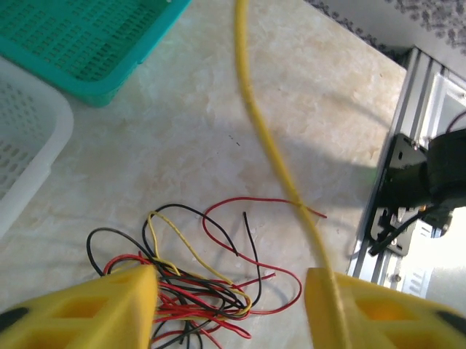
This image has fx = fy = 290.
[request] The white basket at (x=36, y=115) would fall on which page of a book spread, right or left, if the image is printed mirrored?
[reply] right
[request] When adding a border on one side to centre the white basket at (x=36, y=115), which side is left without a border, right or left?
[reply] right
